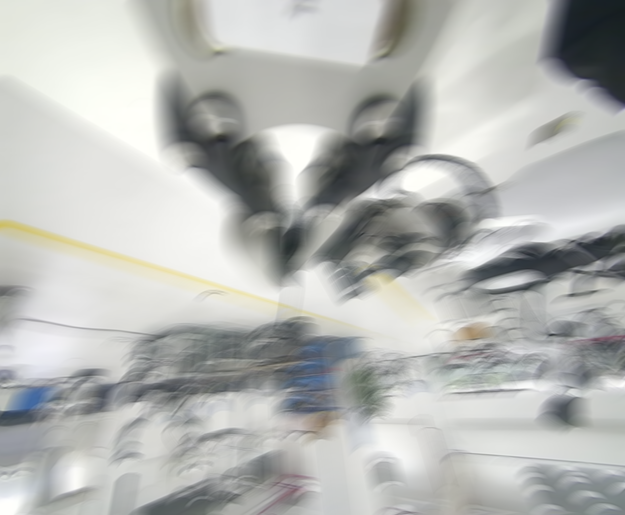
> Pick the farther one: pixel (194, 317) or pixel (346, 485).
pixel (346, 485)
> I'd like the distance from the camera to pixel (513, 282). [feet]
7.4 feet
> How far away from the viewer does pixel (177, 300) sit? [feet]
9.0 feet
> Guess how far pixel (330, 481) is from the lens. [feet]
16.3 feet
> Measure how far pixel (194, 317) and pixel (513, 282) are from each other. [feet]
13.2 feet
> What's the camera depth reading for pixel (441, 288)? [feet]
10.3 feet
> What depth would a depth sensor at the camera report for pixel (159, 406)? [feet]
11.3 feet
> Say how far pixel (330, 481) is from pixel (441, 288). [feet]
16.6 feet
